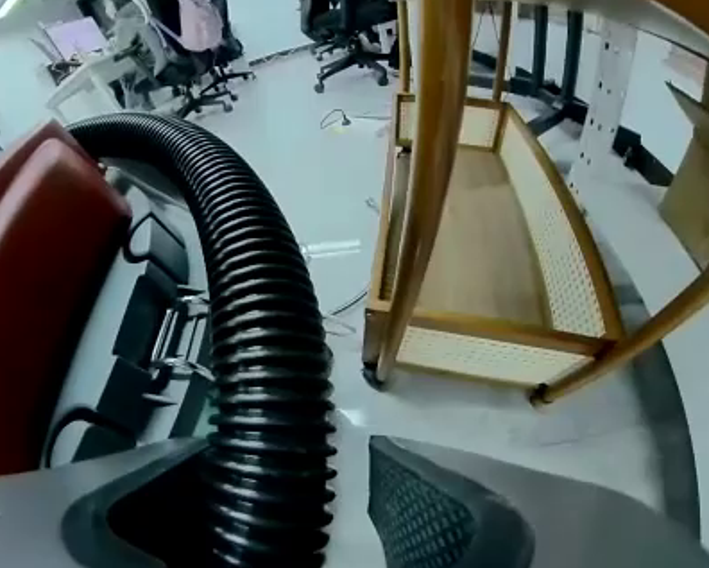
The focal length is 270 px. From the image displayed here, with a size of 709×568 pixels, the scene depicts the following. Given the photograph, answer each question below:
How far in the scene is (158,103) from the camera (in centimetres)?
178.2

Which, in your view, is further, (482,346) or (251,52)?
(251,52)

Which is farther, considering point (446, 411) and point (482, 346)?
point (446, 411)

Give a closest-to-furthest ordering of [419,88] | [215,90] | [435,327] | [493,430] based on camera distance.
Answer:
[419,88], [435,327], [493,430], [215,90]

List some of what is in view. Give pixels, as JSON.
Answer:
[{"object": "black ribbed vacuum hose", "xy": [258, 373]}]

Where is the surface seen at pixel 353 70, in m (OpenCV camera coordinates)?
(0.069, -1.598, 1.808)

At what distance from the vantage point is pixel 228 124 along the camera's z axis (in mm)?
1463

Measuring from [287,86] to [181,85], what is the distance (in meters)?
0.800

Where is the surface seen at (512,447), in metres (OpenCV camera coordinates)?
(0.243, 0.227, 0.348)

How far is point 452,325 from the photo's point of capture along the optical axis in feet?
0.911

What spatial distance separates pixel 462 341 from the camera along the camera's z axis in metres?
0.296

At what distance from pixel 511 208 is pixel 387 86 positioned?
124.8cm

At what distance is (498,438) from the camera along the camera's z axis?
14.13 inches

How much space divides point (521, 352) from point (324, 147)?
92.4cm

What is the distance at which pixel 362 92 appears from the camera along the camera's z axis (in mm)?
1387

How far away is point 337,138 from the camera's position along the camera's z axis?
3.256ft

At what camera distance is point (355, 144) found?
938 millimetres

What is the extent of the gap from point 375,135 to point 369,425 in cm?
95.0
